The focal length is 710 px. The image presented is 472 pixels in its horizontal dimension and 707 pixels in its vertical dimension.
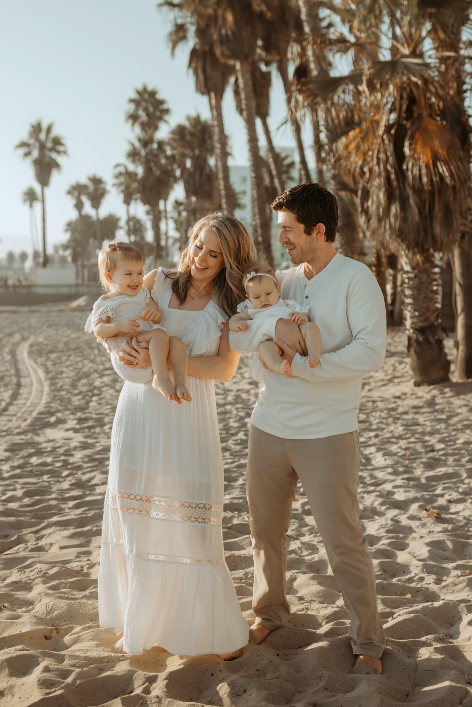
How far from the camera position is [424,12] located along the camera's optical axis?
27.3 ft

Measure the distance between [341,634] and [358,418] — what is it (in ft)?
17.4

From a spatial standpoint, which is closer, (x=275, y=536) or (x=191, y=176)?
(x=275, y=536)

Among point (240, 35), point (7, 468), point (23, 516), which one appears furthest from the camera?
point (240, 35)

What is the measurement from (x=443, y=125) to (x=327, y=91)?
162 cm

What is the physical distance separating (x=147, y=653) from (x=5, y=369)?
1132 centimetres

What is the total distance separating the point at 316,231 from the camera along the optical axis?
2.89 meters

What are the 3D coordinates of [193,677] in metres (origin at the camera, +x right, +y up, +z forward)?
(-0.17, -1.33, 2.98)

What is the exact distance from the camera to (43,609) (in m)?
3.67

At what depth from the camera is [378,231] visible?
950cm

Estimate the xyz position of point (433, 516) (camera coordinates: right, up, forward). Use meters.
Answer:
(1.40, -1.15, 5.01)

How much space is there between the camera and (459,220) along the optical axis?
30.3 feet

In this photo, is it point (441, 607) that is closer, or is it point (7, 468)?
point (441, 607)

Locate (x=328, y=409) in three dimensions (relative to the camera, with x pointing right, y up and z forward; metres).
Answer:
(0.38, -0.23, 2.95)

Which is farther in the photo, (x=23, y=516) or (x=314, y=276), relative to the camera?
(x=23, y=516)

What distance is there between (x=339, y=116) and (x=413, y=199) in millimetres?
1971

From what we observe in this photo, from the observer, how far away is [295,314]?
2871 mm

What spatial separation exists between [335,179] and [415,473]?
25.9 feet

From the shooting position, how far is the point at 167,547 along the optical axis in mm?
3040

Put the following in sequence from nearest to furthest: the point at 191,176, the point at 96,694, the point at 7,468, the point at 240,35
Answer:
the point at 96,694
the point at 7,468
the point at 240,35
the point at 191,176

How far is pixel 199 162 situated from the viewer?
34.6 m

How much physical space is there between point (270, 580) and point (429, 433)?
467cm

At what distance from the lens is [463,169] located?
9.27 metres
